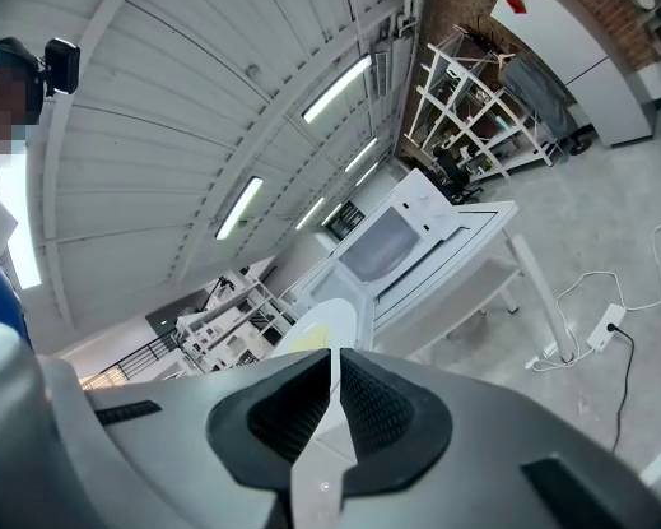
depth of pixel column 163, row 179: 1.55 m
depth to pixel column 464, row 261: 0.45 m
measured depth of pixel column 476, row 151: 2.41 m
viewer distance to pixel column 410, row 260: 0.68 m
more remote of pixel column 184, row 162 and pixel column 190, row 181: Pixel column 190, row 181
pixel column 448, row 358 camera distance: 1.07 m
